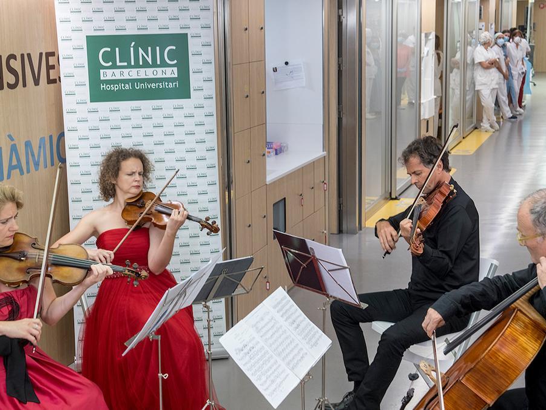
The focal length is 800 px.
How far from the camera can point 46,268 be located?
305 cm

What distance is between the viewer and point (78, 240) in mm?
3921

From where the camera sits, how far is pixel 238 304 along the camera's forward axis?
195 inches

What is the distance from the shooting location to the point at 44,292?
328cm

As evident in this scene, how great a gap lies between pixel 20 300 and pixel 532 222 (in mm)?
1933

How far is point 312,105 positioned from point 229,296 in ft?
11.2

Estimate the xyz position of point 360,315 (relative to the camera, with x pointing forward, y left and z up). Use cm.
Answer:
(400, -43, -55)

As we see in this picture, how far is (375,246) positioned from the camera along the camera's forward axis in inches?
281

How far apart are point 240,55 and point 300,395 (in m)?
2.04

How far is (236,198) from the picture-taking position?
490 centimetres

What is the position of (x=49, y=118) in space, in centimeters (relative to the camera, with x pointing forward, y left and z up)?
(436, 120, 47)

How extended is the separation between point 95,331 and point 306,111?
333cm

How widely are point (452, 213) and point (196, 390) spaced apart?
150cm

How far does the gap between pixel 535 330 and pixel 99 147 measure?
2644 mm

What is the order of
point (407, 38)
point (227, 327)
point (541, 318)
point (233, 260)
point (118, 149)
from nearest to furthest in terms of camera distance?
point (541, 318)
point (233, 260)
point (118, 149)
point (227, 327)
point (407, 38)

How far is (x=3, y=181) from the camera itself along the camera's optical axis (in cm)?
400

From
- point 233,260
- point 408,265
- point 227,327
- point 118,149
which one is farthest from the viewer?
point 408,265

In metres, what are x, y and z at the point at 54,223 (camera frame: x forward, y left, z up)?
(4.39, 1.19, -0.10)

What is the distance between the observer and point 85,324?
4.03 metres

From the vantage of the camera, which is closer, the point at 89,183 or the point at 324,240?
the point at 89,183

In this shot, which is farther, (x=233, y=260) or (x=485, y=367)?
(x=233, y=260)

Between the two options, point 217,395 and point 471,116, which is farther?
point 471,116

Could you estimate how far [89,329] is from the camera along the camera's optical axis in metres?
3.95
